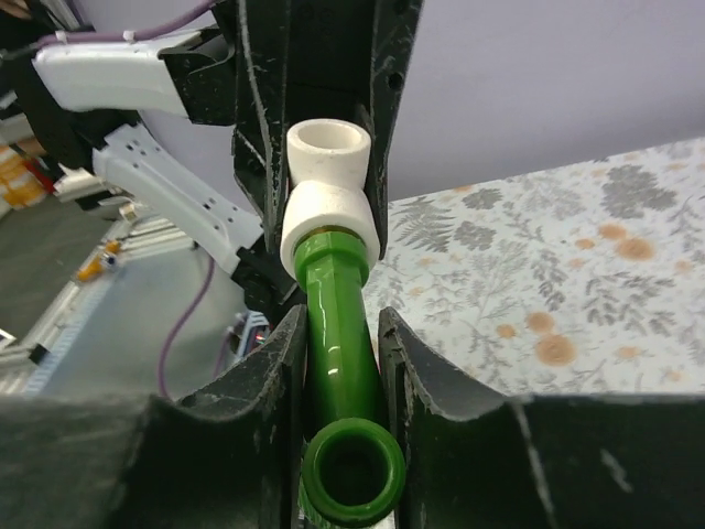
Work out how far the white pipe elbow seen at [324, 162] is from the camera's viewpoint. (in inches) Answer in JSON. -> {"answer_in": 6.4}
I need to line up with the white pipe elbow seen at [324, 162]. How far sideways (inches)? Answer in JSON. Positive means right. -> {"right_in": -0.3}
